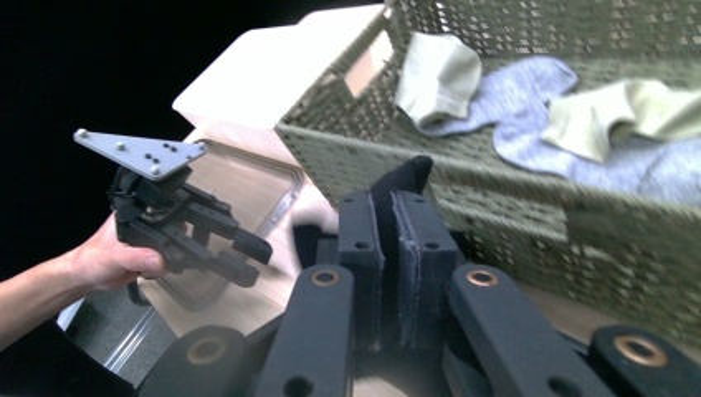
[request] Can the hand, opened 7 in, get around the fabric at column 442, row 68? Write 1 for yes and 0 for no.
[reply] 1
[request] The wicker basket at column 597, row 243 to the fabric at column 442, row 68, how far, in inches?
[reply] I get 9.3 in.
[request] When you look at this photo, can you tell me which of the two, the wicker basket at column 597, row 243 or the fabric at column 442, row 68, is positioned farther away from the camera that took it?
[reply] Looks like the fabric.
